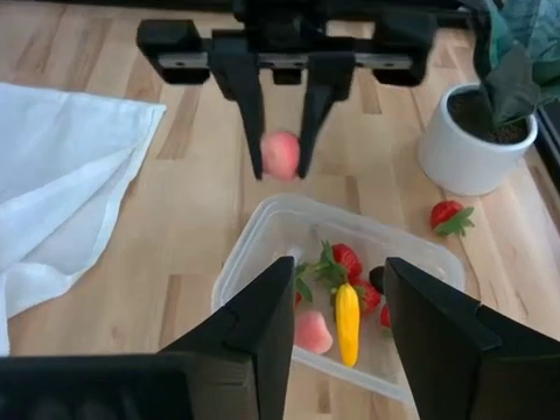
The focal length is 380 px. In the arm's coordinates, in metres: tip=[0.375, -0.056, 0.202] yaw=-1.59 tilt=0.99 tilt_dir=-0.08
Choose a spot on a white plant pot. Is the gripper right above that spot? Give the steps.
White plant pot: pixel (473, 140)
Spot straight below the gripper: (302, 401)
Offset right in the image ≈ 0.151 m
Offset up in the image ≈ 0.211 m
Image right, in the arm's axes = (cos(yaw), sin(yaw)) = (cos(-1.59), sin(-1.59)) = (-0.019, -1.000)
Image up, in the arm's axes = (-sin(yaw), cos(yaw)) = (1.000, -0.019)
Move = offset right × image right + offset up × image up = 0.151 × (-0.019, -1.000) + 0.211 × (1.000, -0.019) = (0.208, -0.155) m
Target = tip + move = (0.375, -0.056) + (0.208, -0.155) = (0.583, -0.211) m
Distance to move = √(0.208² + (-0.155)²) = 0.259 m
Lined up (within 0.02 m)? 0.259 ≥ 0.02, so no
